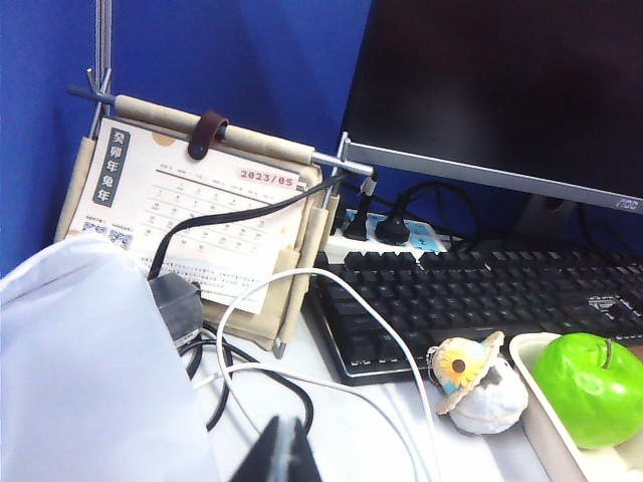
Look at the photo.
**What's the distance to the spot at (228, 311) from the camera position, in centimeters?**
32.9 cm

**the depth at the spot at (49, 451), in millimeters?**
204 mm

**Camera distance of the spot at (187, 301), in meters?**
0.310 m

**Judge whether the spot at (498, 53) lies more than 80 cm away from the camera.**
No

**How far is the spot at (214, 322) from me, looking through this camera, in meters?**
0.352 m

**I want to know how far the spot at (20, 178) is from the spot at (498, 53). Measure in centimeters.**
37.6 cm

